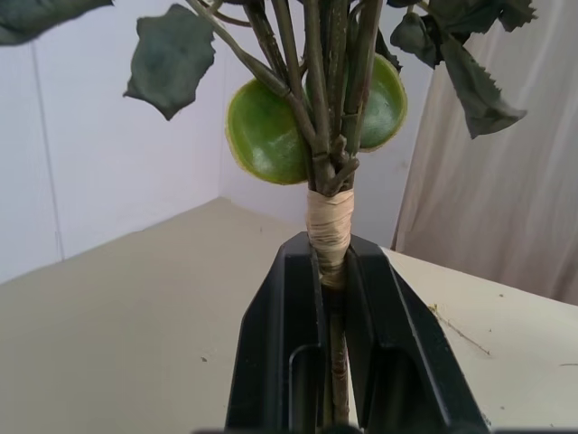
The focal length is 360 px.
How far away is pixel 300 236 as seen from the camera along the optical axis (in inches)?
3.55

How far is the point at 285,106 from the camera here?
8.2 centimetres

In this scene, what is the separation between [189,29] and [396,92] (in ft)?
0.185

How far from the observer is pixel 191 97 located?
0.099 m

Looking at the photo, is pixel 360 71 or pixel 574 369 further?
pixel 574 369

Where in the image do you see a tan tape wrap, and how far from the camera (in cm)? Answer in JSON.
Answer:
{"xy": [330, 227], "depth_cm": 8.3}

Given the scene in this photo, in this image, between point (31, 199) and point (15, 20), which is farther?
point (31, 199)

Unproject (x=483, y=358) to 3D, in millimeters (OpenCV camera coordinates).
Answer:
(255, 182, 460)

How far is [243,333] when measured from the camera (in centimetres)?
6.6

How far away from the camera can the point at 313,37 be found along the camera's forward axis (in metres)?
0.072

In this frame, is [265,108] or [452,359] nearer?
[452,359]

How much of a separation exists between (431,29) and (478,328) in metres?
0.527

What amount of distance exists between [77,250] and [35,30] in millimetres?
612

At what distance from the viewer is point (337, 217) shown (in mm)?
82

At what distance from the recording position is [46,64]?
1.550ft

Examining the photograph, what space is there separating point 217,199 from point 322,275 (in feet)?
2.754

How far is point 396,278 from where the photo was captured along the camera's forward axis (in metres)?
0.074

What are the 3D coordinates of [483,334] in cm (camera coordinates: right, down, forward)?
(28.1, 16.5, 50.7)
